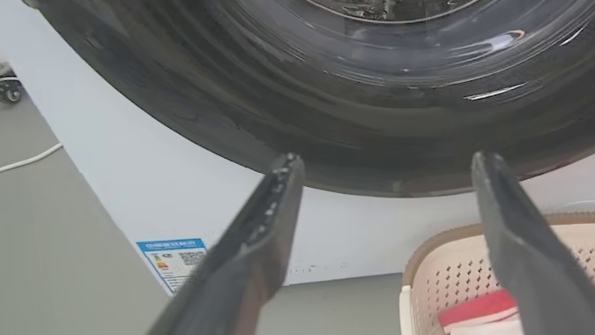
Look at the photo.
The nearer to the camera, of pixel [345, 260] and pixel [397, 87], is pixel [397, 87].
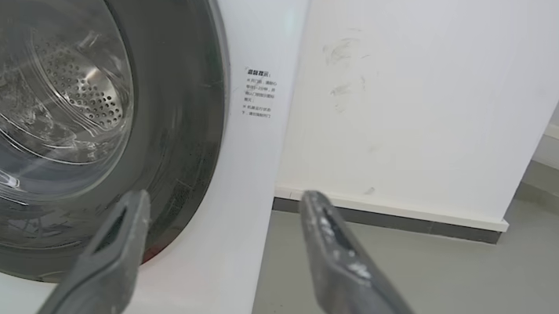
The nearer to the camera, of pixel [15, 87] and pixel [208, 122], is pixel [208, 122].
